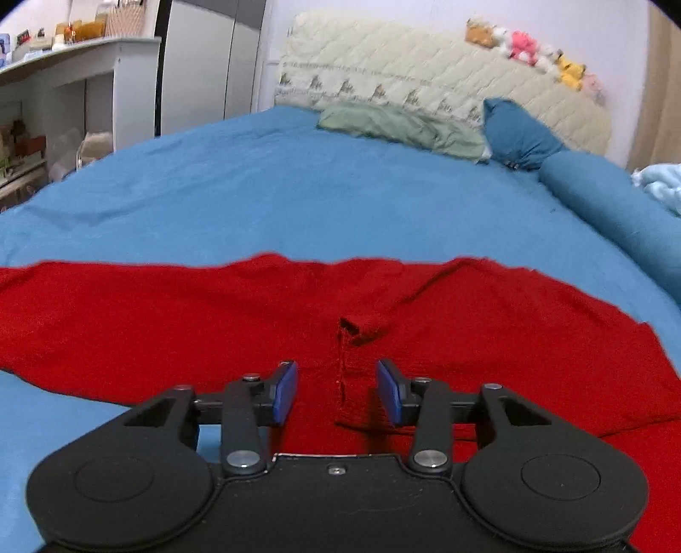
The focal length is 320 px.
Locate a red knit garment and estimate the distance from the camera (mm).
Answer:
[170, 323], 182 mm

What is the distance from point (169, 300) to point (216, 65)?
48.24 inches

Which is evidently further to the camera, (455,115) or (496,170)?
(455,115)

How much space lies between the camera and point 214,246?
0.269 m

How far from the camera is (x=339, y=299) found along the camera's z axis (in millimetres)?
229

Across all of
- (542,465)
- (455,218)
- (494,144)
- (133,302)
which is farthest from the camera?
(494,144)

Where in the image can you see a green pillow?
[396,126]

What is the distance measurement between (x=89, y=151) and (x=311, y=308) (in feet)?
2.842

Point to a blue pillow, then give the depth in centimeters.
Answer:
[517,136], 105.2 centimeters

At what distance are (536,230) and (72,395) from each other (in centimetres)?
64.6

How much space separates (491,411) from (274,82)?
1728mm

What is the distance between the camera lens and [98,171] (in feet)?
1.207

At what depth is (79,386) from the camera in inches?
5.12

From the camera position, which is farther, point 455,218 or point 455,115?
point 455,115

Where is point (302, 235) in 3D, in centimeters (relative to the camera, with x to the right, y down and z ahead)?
(-3.4, -5.8, 31.0)

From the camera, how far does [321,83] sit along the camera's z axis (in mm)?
1208

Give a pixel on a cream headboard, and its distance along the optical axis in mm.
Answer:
(426, 72), 1116 mm

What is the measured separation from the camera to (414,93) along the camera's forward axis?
116.5 cm

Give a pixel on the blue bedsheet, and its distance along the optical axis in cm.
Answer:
(298, 187), 42.2 cm

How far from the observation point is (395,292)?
0.245 meters

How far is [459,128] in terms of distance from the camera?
3.095 feet

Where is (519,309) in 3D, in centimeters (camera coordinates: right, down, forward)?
(16.8, 1.3, 25.8)
